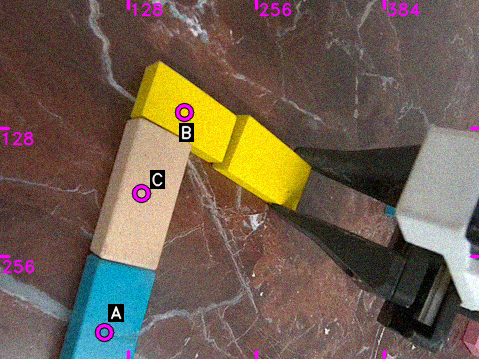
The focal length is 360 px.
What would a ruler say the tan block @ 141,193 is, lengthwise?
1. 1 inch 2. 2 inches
2.
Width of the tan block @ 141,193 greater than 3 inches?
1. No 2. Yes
1.
